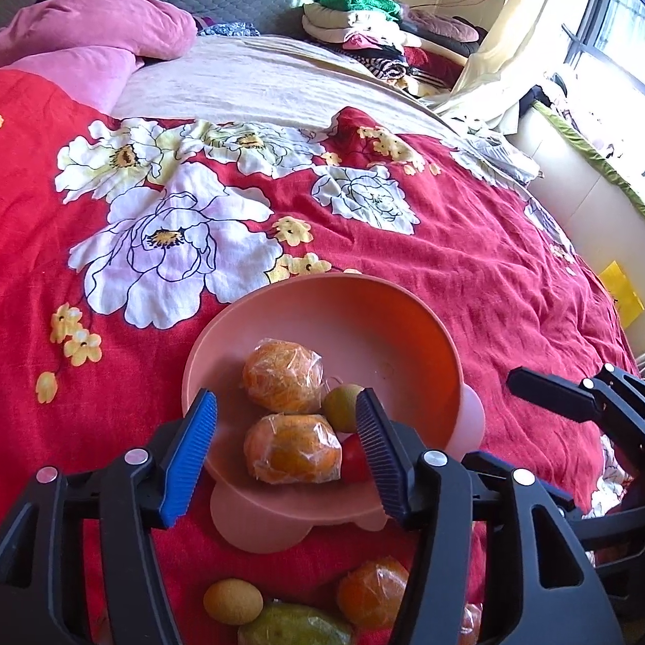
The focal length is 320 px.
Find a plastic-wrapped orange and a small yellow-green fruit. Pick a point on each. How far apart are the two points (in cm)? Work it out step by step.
Plastic-wrapped orange: pixel (283, 373), depth ~ 14.8 cm
Small yellow-green fruit: pixel (340, 404), depth ~ 15.7 cm
Offset in the image plane ~ 3.4 cm
Depth offset = 15.7 - 14.8 = 0.9 cm
Distance = sqrt(offset in the image plane**2 + depth offset**2) = sqrt(3.4**2 + 0.9**2) = 3.5 cm
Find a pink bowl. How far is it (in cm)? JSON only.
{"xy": [374, 334], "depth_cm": 19.2}
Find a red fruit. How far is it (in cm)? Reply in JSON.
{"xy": [354, 462], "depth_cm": 14.2}
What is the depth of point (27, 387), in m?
0.134
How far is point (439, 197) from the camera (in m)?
0.318
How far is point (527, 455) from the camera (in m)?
0.158
